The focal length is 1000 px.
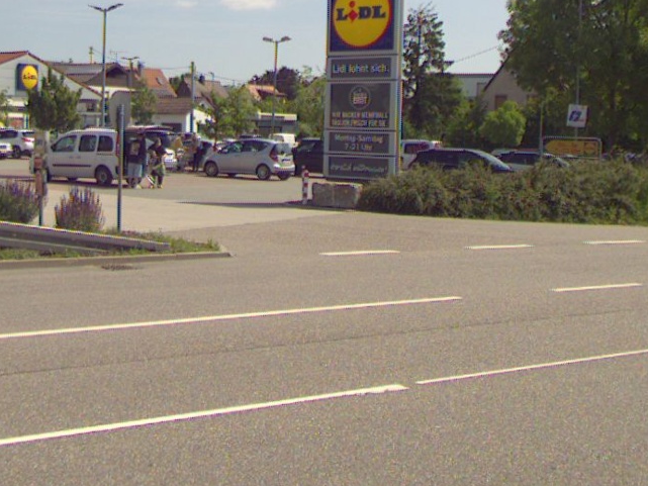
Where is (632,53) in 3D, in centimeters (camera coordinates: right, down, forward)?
(875, -535, 3052)

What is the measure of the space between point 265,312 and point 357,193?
51.5 ft

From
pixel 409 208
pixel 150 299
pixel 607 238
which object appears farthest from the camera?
pixel 409 208

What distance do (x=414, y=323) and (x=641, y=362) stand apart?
190 cm

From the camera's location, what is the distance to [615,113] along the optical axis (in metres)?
34.1

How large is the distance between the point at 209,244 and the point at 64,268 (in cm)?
303

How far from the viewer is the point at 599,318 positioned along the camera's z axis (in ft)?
31.8

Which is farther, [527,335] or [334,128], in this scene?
[334,128]

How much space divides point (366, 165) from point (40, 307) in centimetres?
1847

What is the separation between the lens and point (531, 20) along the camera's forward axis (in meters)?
33.9

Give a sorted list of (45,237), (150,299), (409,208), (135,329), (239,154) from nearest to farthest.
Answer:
(135,329) → (150,299) → (45,237) → (409,208) → (239,154)

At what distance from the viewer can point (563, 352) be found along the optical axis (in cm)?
806

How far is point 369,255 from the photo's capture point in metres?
14.1

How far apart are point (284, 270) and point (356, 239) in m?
4.06

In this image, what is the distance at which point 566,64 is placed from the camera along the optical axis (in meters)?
31.1

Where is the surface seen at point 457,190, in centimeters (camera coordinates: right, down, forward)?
(309, -123, 2462)

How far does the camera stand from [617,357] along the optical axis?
25.9 feet

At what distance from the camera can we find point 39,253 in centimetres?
1244

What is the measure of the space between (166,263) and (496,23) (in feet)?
73.6

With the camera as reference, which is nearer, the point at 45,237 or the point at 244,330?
the point at 244,330

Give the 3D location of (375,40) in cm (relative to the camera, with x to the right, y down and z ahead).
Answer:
(130, -505, 2621)

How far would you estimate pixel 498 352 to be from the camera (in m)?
7.93

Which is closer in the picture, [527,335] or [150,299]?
[527,335]
